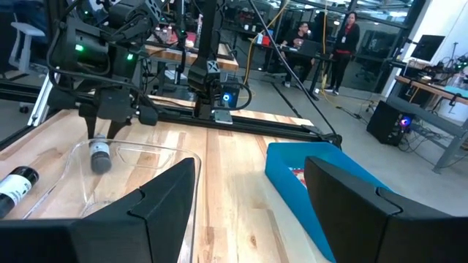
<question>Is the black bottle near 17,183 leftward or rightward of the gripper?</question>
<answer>Left.</answer>
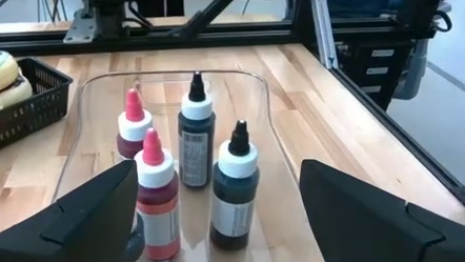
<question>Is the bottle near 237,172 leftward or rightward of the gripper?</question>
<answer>Right.</answer>
